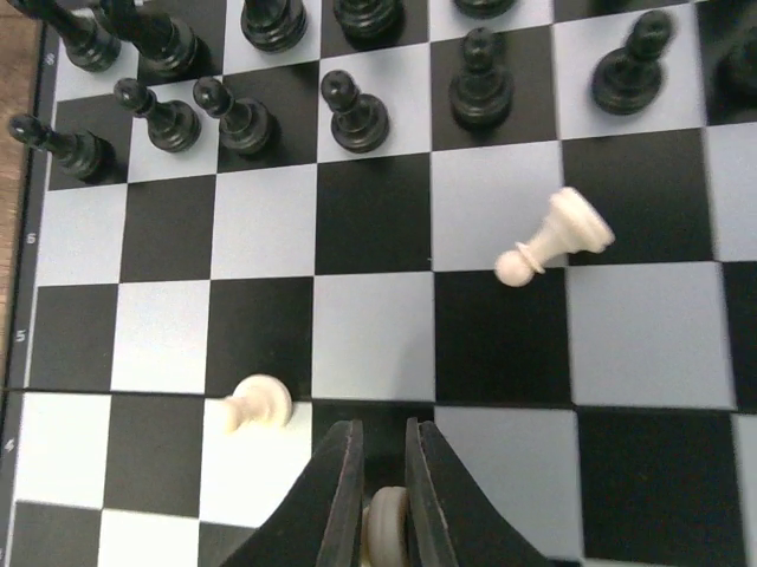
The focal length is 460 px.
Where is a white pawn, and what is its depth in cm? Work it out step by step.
Pixel: (574, 227)
Opposite edges: (513, 286), (593, 207)
Size in pixels = √((593 - 513)² + (286 - 207)²) = 112 px
Physical size ≈ 2.4 cm
Distance from the camera = focal length × physical size / size in pixels = 460 × 2.4 / 112 = 9.9 cm
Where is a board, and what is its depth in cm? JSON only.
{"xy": [589, 390], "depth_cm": 10.4}
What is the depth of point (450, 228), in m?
0.116
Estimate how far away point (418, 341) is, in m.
0.114
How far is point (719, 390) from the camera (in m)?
0.098
